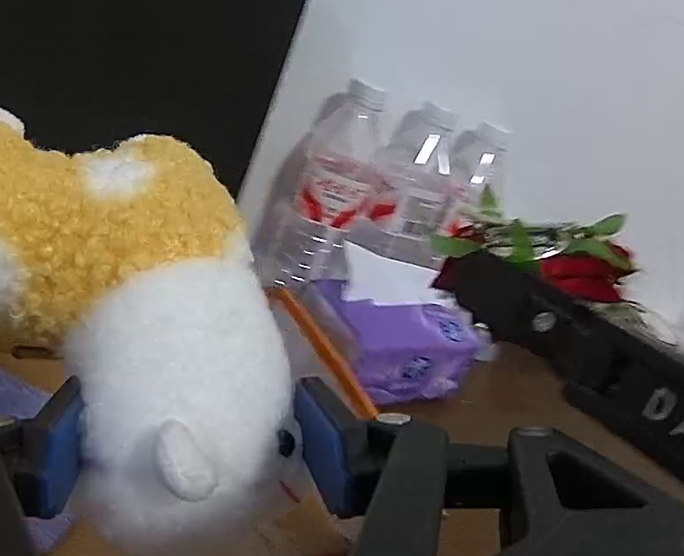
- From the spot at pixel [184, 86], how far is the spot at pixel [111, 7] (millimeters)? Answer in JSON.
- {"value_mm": 67}
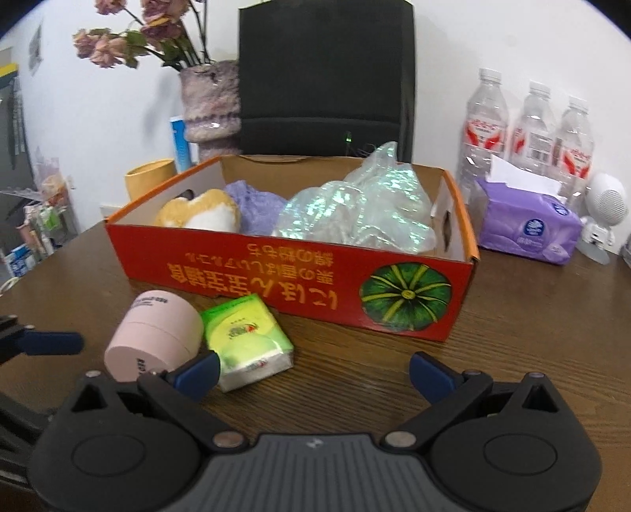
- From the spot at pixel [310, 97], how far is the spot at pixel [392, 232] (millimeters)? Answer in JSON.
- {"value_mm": 267}
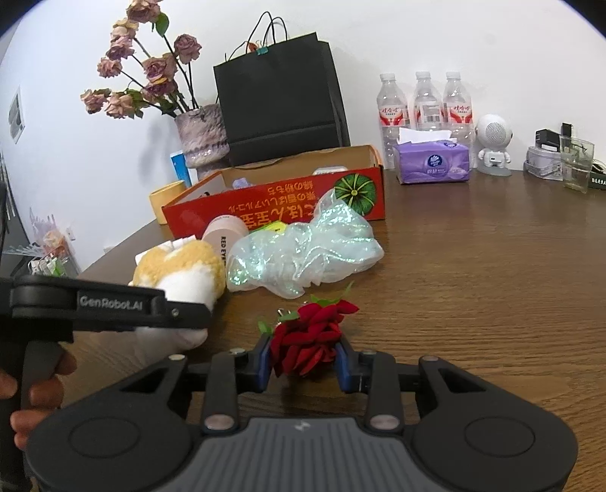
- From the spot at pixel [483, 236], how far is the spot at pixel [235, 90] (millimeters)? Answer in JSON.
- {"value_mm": 560}
